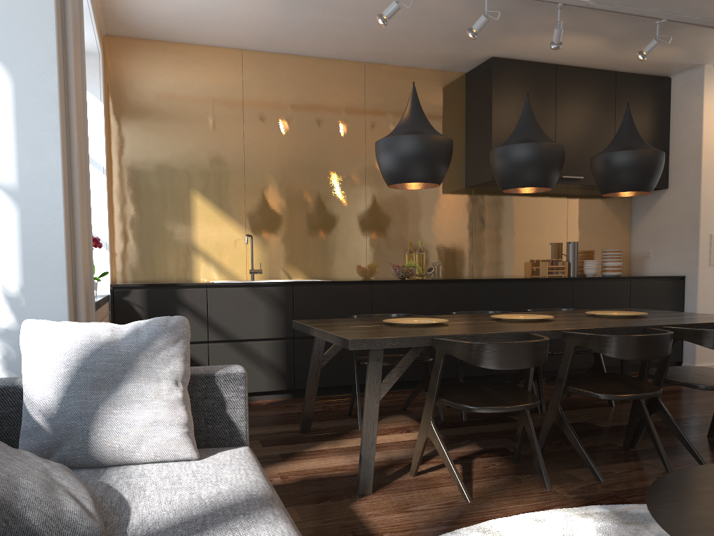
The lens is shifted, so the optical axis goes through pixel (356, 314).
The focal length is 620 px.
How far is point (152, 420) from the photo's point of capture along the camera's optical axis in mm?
1716

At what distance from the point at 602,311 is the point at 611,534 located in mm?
1988

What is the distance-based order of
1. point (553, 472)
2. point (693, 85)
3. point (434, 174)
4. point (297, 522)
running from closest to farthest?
point (297, 522)
point (553, 472)
point (434, 174)
point (693, 85)

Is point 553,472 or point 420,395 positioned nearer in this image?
point 553,472

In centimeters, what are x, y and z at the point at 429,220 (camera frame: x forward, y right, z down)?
(571, 67, -87)

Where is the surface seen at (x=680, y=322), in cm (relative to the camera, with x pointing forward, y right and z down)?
(328, 172, 4)

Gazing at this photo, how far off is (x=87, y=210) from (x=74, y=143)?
2.54 ft

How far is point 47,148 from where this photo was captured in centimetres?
213

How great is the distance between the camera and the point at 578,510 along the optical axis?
245cm

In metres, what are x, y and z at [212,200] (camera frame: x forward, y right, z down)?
(5.07, -1.19, -0.93)

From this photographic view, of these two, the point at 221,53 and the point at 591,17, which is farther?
the point at 221,53

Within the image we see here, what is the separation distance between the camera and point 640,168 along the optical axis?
3.52m

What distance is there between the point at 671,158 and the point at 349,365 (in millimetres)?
3792

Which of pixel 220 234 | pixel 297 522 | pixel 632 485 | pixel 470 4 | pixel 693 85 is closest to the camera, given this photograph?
pixel 297 522

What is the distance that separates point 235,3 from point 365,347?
2878 millimetres

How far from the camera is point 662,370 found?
3.15m

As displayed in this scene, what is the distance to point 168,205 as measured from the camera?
496 centimetres

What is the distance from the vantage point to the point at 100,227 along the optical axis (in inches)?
172

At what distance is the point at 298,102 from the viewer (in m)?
5.25

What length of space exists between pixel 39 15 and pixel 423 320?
2241mm

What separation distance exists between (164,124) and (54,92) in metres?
2.93

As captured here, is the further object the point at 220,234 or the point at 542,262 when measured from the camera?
the point at 542,262

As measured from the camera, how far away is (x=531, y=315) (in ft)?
12.0
